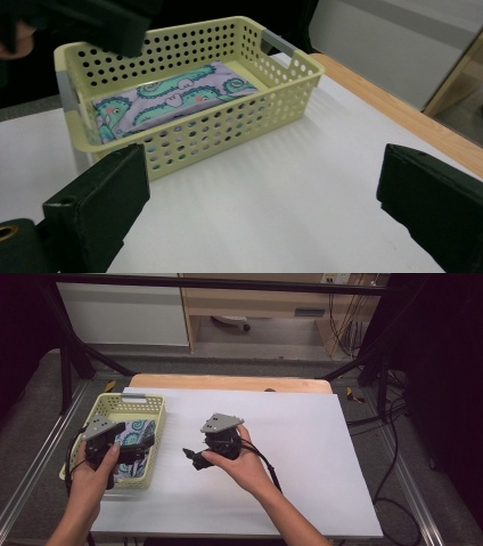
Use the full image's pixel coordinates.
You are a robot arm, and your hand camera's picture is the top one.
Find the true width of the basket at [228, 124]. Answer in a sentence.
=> The basket at [228, 124] measures 280 mm across.
